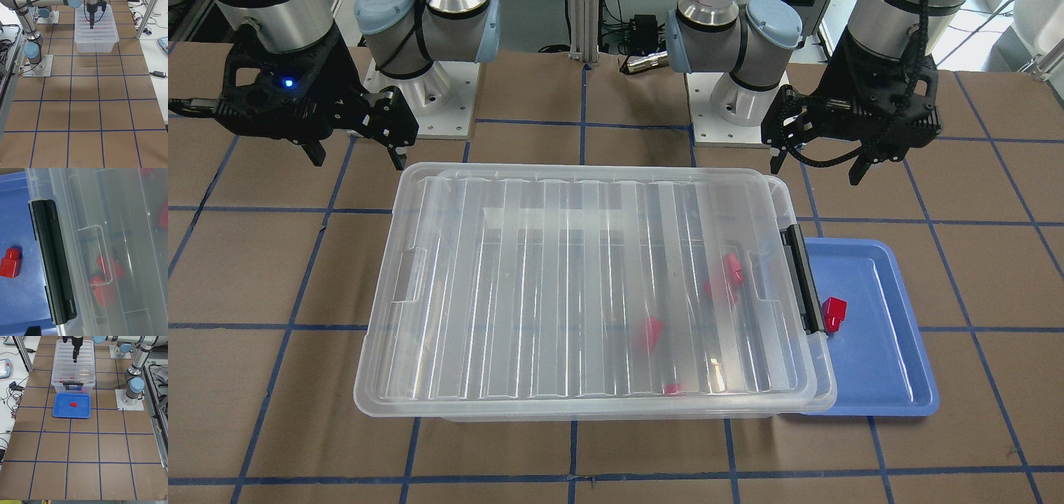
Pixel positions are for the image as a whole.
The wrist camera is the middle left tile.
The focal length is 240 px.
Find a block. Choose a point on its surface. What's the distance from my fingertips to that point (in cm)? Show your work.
Where the fingertips would meet: at (113, 330), depth: about 16.0 cm
Block: at (10, 264), depth: about 48.2 cm
Ahead = object depth - fingertip depth = 48.2 - 16.0 = 32.2 cm
Right of the fingertips: about -18.2 cm
Down from the fingertips: about -1.4 cm
Straight-line distance = sqrt(ahead^2 + right^2 + down^2) = sqrt(32.2^2 + (-18.2)^2 + (-1.4)^2) = 37.0 cm
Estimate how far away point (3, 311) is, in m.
0.515
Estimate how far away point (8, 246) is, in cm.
50.6
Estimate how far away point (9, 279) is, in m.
0.511
